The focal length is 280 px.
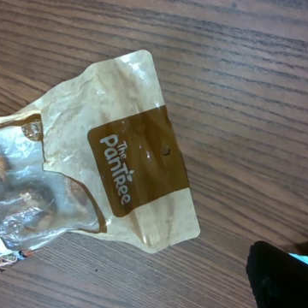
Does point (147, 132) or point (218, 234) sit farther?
point (218, 234)

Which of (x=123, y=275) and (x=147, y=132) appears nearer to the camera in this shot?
(x=147, y=132)

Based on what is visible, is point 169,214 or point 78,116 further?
point 169,214

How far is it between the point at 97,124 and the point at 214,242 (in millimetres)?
139

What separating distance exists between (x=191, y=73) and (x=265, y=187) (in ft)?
0.343

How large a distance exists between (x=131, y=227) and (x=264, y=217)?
10.5 centimetres

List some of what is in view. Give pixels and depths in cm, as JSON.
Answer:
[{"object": "bag", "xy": [76, 175], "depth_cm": 20.5}]

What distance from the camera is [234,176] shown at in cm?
22.6

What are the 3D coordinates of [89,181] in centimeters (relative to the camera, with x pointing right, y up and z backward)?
(-4.8, -2.1, -20.2)

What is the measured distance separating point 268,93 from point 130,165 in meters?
0.111

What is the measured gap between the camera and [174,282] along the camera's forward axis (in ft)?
0.832

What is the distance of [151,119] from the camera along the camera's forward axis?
0.212 m

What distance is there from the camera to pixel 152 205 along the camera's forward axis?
21.9 cm

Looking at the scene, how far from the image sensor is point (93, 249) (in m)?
0.253

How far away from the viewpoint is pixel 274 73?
0.674 feet

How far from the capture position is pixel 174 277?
0.252m

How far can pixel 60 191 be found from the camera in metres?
0.216

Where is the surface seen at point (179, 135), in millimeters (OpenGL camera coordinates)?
(19, 14, -221)
